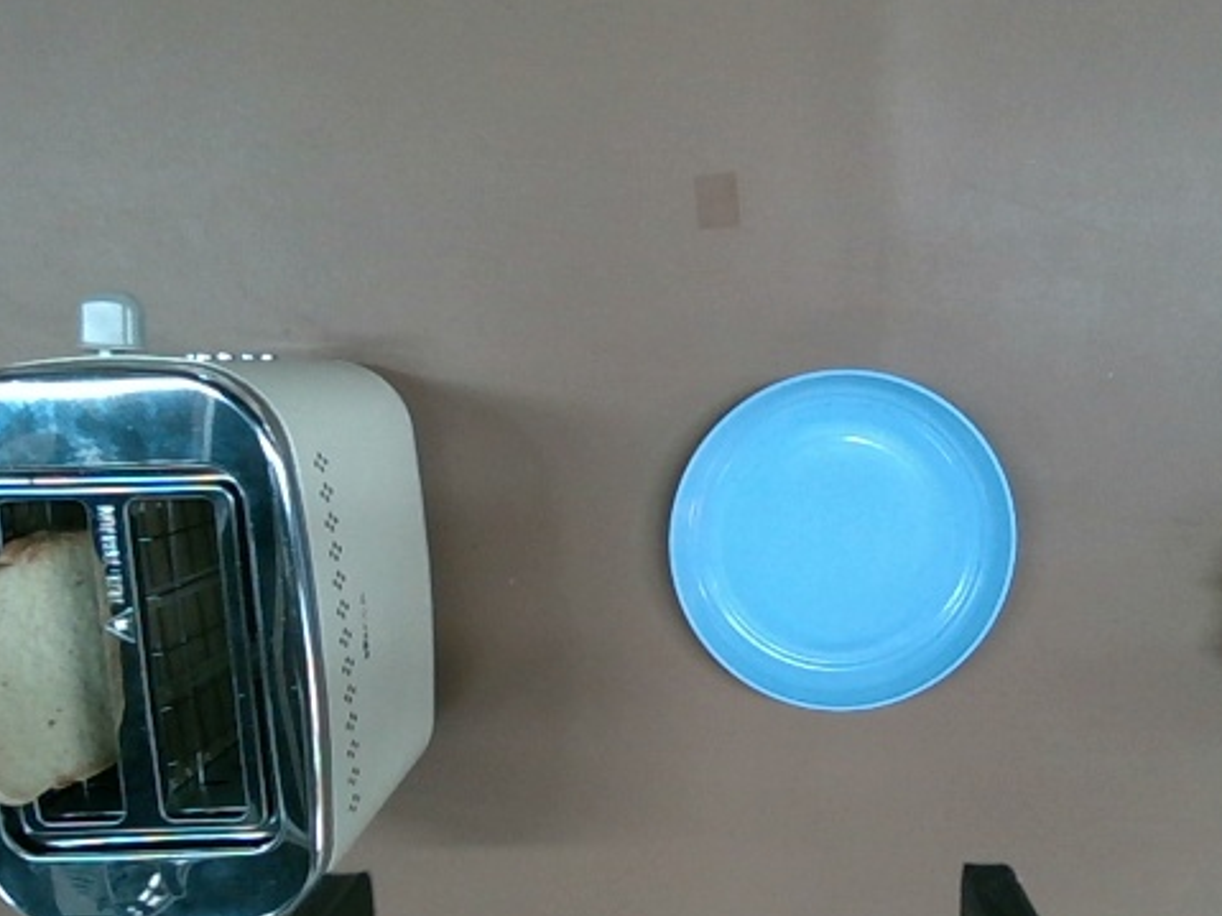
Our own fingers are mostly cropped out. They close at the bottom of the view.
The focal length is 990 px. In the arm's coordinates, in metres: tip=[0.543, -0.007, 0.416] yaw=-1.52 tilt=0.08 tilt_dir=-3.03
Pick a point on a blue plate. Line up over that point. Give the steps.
Blue plate: at (843, 539)
Where the gripper would land: (716, 502)
Offset right in the image ~ 0.074 m
Offset up in the image ~ -0.025 m
Image right, in the arm's axes = (cos(yaw), sin(yaw)) = (cos(-1.52), sin(-1.52)) = (0.051, -0.999)
Image up, in the arm's axes = (-sin(yaw), cos(yaw)) = (0.999, 0.051)
Move = offset right * image right + offset up * image up = 0.074 * (0.051, -0.999) + (-0.025) * (0.999, 0.051) = (-0.021, -0.075) m
Goal = tip + move = (0.543, -0.007) + (-0.021, -0.075) = (0.522, -0.082) m
Length of the move = sqrt((-0.021)**2 + (-0.075)**2) = 0.078 m
Lined up before moving (within 0.02 m)? 0.078 >= 0.02, so no
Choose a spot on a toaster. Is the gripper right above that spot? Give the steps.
Toaster: at (167, 634)
Where the gripper would land: (716, 502)
Offset right in the image ~ -0.237 m
Offset up in the image ~ -0.030 m
Image right, in the arm's axes = (cos(yaw), sin(yaw)) = (cos(-1.52), sin(-1.52)) = (0.051, -0.999)
Image up, in the arm's axes = (-sin(yaw), cos(yaw)) = (0.999, 0.051)
Move = offset right * image right + offset up * image up = -0.237 * (0.051, -0.999) + (-0.030) * (0.999, 0.051) = (-0.042, 0.235) m
Goal = tip + move = (0.543, -0.007) + (-0.042, 0.235) = (0.501, 0.228) m
Length of the move = sqrt((-0.042)**2 + 0.235**2) = 0.239 m
Lined up (within 0.02 m)? 0.239 >= 0.02, so no
